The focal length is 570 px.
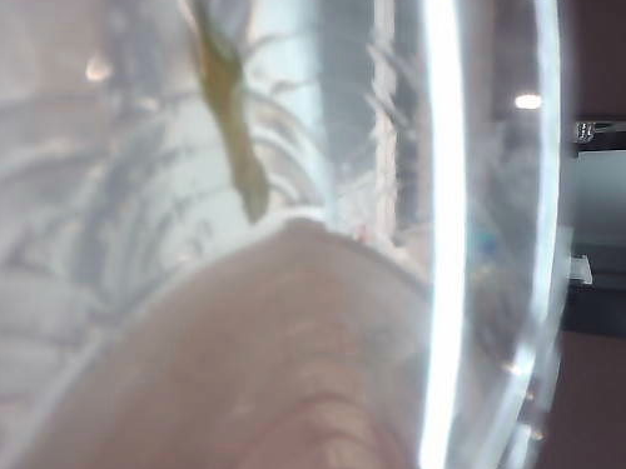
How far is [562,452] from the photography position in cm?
52.5

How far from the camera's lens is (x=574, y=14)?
45.9 centimetres

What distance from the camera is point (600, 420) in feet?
1.68

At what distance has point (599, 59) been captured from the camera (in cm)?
45.9
